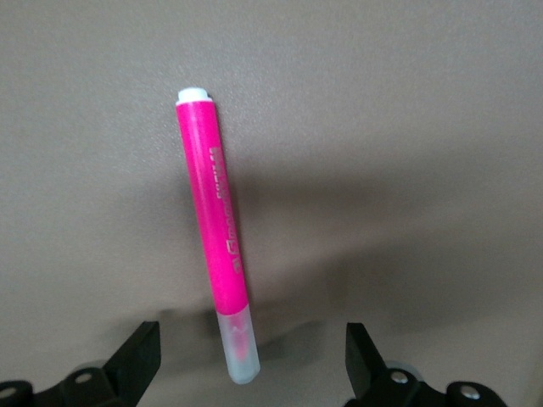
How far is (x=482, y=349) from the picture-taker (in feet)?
0.544

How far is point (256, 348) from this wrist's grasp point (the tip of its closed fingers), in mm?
9

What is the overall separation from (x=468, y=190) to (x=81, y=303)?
188 mm

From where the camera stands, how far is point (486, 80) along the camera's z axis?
13.9cm

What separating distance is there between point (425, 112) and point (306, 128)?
0.170 ft

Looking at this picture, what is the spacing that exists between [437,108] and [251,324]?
0.128 metres

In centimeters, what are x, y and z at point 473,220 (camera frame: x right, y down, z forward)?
(9.3, 0.6, 15.2)

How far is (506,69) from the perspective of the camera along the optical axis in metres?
0.138

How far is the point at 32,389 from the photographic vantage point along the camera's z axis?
102 millimetres

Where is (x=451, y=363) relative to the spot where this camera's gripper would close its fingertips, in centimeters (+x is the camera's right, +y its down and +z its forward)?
(10.1, 1.8, 0.3)

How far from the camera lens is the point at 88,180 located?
14.3cm

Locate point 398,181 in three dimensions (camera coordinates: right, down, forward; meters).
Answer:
(0.056, -0.011, 0.147)

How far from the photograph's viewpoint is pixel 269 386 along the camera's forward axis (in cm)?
16.7

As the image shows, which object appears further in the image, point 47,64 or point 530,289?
point 530,289

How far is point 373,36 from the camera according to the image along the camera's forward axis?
0.439 ft

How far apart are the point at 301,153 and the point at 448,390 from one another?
99 millimetres

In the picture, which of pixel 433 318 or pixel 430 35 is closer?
pixel 430 35

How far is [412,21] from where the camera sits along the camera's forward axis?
13.3 cm

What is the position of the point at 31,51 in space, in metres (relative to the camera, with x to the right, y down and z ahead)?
(-0.098, -0.063, 0.132)

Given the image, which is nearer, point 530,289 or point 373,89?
point 373,89

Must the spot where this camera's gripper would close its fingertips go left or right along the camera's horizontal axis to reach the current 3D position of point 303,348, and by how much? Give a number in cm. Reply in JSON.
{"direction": "right", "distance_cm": 2.5}

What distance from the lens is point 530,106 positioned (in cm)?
14.2

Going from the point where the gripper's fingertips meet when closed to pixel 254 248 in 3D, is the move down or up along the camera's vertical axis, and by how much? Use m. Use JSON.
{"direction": "up", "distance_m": 0.043}

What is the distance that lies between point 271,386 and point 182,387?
0.045m

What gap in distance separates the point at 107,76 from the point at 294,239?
4.15 inches
